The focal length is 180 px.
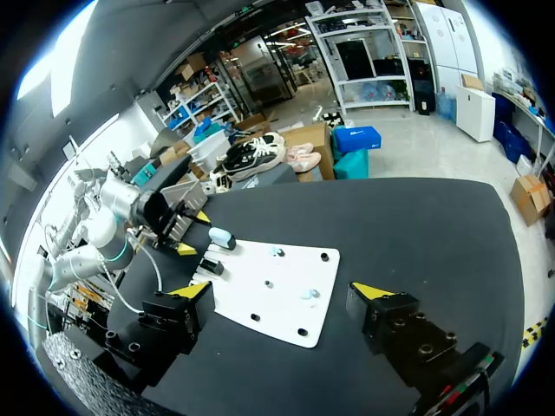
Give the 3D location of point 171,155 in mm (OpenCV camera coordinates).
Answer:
(-1437, -813, 1983)

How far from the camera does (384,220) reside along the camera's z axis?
28.6 centimetres

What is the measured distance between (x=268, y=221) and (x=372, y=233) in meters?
0.22

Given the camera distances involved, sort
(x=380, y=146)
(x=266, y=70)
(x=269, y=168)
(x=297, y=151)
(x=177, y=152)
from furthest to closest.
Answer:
(x=266, y=70) > (x=177, y=152) > (x=380, y=146) > (x=297, y=151) > (x=269, y=168)

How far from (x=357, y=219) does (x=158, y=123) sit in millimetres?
5664

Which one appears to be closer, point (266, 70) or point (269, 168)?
point (269, 168)

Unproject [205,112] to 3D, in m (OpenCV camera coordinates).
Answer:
(-1.632, -2.289, 3.250)

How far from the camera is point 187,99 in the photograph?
3053mm

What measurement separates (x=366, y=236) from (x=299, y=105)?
414.8 cm

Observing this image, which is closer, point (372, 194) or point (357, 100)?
point (372, 194)

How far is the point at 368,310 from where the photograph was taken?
2.74 inches

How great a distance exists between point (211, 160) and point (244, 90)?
7.707 ft

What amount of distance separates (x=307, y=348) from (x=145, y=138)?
5572 millimetres

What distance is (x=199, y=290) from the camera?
8.6 cm

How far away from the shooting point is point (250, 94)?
123.34 inches

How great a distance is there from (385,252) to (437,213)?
135 mm

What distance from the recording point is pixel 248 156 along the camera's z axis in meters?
0.78

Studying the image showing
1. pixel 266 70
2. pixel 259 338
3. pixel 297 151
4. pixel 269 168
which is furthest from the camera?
pixel 266 70

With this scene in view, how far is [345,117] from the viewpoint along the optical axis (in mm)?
2389

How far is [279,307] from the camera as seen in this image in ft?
0.84

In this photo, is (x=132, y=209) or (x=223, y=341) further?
(x=132, y=209)

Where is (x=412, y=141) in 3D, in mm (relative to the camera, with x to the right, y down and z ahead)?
(1421, -826, 1486)

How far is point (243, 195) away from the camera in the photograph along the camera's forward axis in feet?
1.71
